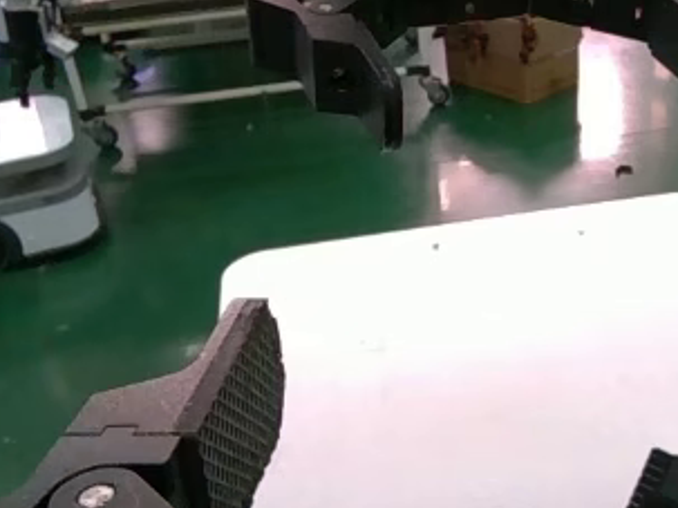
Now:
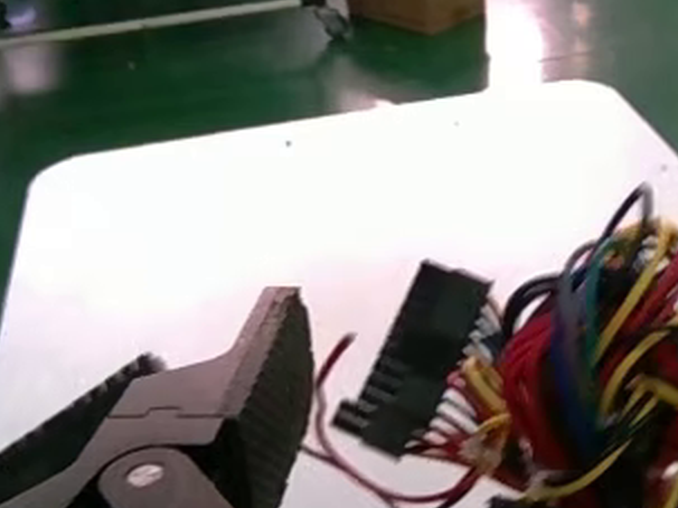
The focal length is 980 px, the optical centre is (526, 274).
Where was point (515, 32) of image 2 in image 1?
[605, 104]
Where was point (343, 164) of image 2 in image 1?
[486, 268]
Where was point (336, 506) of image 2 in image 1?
out of view
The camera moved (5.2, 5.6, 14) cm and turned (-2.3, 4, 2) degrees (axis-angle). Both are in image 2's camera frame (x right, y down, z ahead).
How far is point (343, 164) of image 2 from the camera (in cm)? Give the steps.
Match in image 1: (486, 268)
Lens distortion: small
Without the rotation = (486, 268) rotated by (2.3, -4, -2) degrees = (416, 231)
Disparity in x = 416 − 343 = 73 px
Pixels from centre = 416 − 526 = -110 px
Depth = (focal length × move right − pixels from centre × move ahead) / disparity = (980 × 5.2 − (-110) × 14) / 73 = (5096 − (-1540)) / 73 = 6636 / 73 = 90.9 cm
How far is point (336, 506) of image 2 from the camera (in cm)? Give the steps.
Match in image 1: out of view, so can't triangulate
Depth ≈ 56.5 cm
